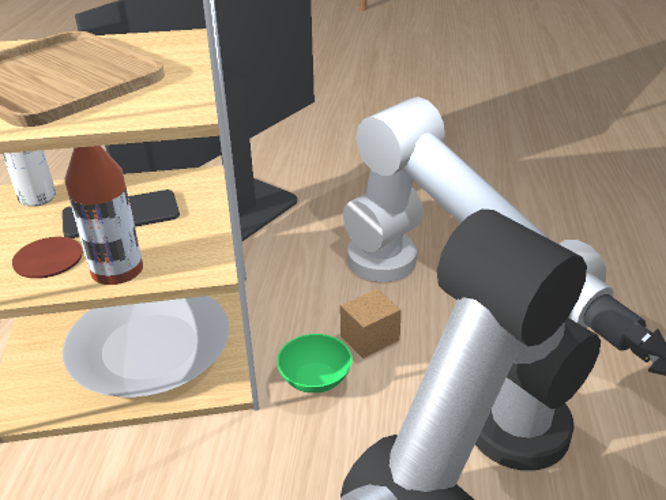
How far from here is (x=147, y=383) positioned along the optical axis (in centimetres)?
104.3

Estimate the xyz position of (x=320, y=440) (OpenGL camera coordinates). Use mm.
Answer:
(-17, -263, -981)

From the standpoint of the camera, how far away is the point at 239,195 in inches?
55.05

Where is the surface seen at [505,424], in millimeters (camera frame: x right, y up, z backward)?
(229, -231, -936)

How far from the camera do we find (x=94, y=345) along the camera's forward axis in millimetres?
1112

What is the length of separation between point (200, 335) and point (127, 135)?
0.451 m

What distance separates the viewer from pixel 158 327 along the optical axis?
114.8 cm

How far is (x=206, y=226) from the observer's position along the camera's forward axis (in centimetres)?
99.7

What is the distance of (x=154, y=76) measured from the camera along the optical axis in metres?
0.850

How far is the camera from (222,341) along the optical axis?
1094 millimetres

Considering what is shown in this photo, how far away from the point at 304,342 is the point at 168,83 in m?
0.445

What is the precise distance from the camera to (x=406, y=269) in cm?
125.8

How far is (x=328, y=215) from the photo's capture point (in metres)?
1.438

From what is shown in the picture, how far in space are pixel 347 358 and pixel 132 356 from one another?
0.331 m

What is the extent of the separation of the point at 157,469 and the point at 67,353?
0.251 metres

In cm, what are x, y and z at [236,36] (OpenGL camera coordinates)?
(-17.3, 38.2, -128.0)
